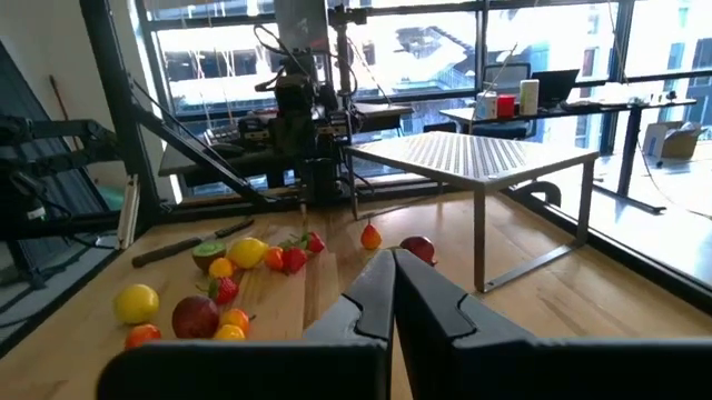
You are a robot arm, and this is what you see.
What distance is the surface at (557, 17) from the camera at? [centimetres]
356.6cm
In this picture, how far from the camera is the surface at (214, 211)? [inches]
28.8in
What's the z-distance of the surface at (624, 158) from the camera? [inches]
111.7in
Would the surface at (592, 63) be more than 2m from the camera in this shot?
yes
